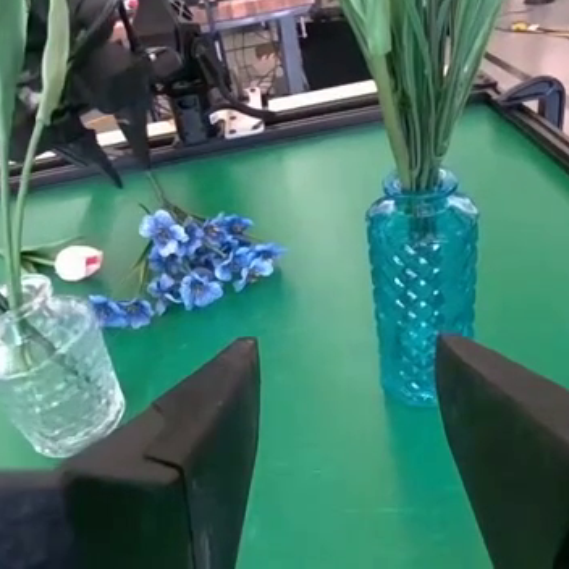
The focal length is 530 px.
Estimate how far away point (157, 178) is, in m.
0.666
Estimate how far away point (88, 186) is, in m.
0.685
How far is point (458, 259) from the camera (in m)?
0.256
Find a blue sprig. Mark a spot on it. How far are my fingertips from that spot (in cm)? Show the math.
Where the fingertips would meet: at (342, 365), depth ≈ 10.9 cm
Blue sprig: at (188, 264), depth ≈ 43.2 cm
Forward = object depth - fingertip depth = 43.2 - 10.9 = 32.3 cm
Right of the fingertips ≈ -9.5 cm
Down from the fingertips ≈ -2.8 cm
Distance = √(forward² + right² + down²) = √(32.3² + (-9.5)² + (-2.8)²) = 33.8 cm
